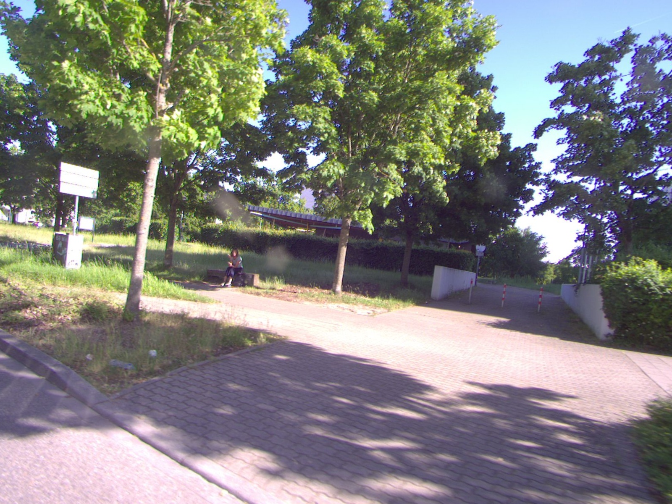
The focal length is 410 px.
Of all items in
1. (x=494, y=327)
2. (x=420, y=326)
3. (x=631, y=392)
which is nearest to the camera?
(x=631, y=392)

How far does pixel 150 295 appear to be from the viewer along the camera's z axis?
956 cm

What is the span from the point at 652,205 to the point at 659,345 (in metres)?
7.38

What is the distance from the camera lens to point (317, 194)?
47.3 ft

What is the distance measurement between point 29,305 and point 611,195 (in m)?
16.6

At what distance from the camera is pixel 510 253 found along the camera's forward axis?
7958 cm

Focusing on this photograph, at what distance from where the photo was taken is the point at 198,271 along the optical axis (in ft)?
52.1

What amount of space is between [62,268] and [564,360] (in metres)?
11.6

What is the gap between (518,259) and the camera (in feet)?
263

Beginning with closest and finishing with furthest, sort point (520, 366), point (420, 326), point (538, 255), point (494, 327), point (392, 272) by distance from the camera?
point (520, 366) → point (420, 326) → point (494, 327) → point (392, 272) → point (538, 255)

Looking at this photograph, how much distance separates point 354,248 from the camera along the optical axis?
1143 inches

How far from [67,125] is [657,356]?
486 inches

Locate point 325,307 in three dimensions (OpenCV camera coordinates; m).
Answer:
(-0.29, 1.50, 11.51)

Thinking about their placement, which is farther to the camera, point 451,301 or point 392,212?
point 392,212

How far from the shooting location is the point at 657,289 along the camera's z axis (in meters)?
9.73

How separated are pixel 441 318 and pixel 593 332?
13.1ft

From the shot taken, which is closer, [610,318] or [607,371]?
[607,371]

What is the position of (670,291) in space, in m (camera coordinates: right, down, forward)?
(7.66, 0.87, 9.67)

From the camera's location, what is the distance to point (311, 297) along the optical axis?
12565 mm

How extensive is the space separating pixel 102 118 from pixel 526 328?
10.7 m

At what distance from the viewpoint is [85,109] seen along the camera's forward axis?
209 inches

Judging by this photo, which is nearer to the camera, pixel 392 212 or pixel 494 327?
pixel 494 327

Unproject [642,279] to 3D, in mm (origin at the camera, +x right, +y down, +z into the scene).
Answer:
(7249, 632, 9969)
